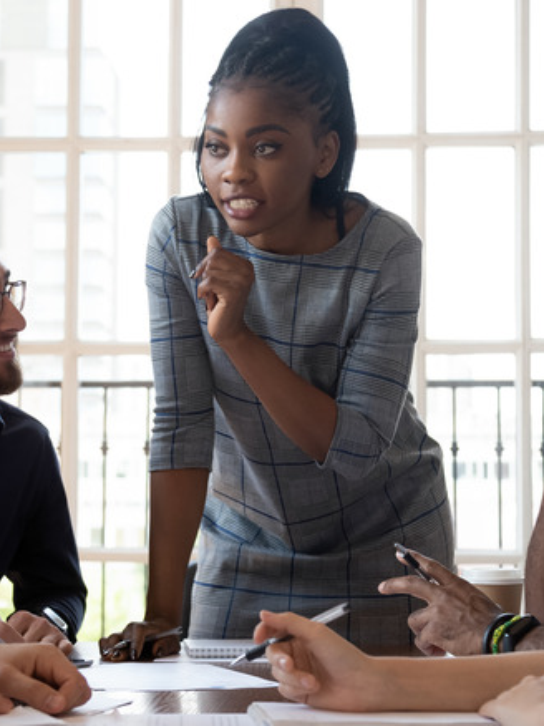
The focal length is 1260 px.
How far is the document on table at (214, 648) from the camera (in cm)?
170.2
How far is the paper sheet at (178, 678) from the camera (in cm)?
138.9
